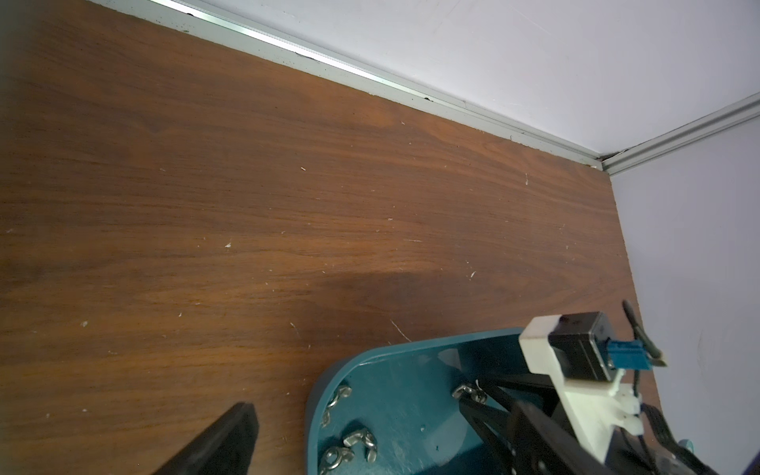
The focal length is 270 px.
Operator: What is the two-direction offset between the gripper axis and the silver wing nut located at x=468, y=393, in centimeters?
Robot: 9.3 cm right; 15.8 cm down
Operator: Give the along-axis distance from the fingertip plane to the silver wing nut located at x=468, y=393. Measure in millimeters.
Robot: 128 mm
